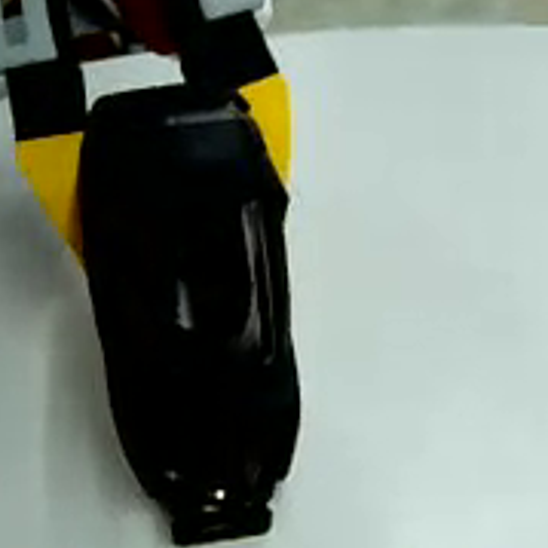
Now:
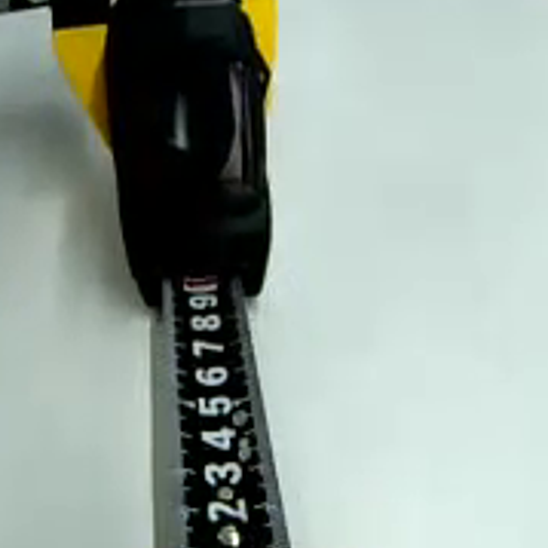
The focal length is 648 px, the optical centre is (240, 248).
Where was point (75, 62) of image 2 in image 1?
[45, 180]
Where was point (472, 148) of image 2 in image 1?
[510, 237]
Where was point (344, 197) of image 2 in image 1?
[372, 314]
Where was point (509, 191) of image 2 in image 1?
out of view
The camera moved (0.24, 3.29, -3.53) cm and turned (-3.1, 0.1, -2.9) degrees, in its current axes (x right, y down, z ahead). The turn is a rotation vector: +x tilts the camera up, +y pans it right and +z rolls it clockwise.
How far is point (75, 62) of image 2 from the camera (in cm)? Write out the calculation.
Match in image 1: (45, 180)
Lens distortion: too large to triangulate
Depth by eye ≈ 22.8 cm
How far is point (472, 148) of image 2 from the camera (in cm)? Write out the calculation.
Match in image 1: (510, 237)
Lens distortion: too large to triangulate
Depth by eye ≈ 27.7 cm
